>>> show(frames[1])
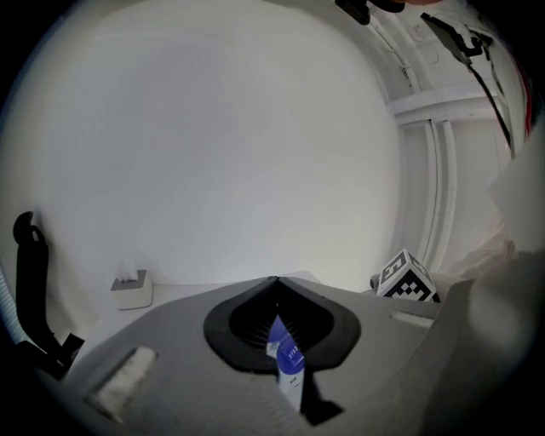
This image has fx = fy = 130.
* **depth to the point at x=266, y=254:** 0.487 m
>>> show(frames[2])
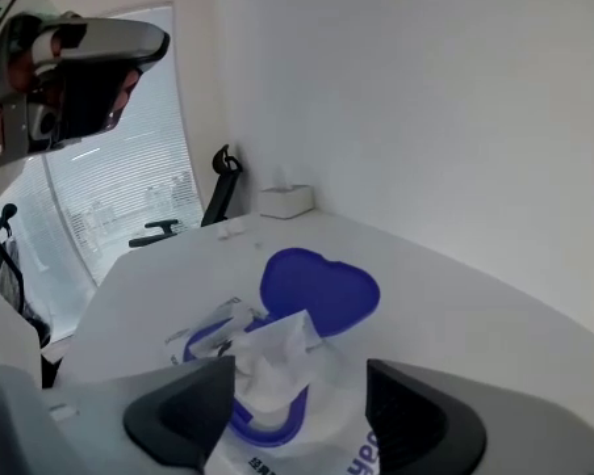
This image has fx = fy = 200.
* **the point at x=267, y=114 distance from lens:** 0.688 m
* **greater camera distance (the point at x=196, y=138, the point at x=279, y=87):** The point at x=196, y=138
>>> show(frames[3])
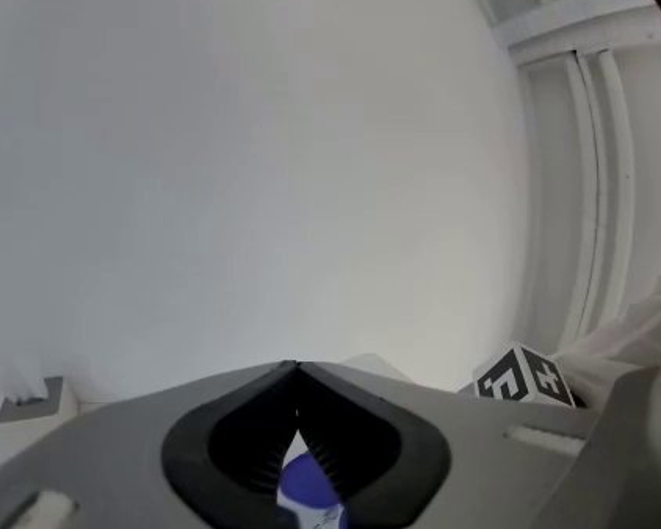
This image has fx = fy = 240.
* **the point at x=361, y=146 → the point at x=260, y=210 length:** 0.246 m
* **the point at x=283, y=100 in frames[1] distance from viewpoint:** 0.403 m
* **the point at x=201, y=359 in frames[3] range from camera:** 0.372 m
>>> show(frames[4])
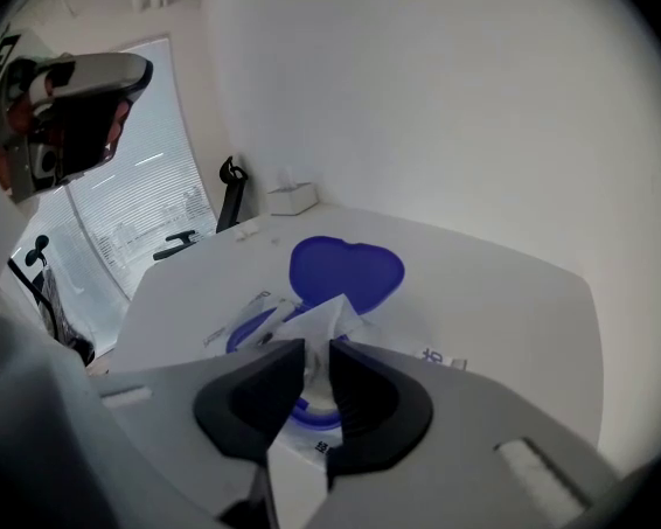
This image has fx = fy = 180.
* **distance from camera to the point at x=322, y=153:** 0.434 m
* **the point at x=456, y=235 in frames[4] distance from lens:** 0.289 m
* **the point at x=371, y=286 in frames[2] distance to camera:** 0.148 m
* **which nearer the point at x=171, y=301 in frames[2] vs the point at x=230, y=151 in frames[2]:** The point at x=171, y=301 in frames[2]
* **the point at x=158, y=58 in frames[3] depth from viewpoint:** 0.234 m
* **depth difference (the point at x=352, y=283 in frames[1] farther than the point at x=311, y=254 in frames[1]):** 0.220 m
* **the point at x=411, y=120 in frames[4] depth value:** 0.237 m
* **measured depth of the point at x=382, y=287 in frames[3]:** 0.550 m
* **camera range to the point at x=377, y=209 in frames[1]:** 0.750 m
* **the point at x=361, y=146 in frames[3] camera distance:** 0.450 m
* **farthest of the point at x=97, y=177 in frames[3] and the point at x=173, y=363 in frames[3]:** The point at x=173, y=363 in frames[3]
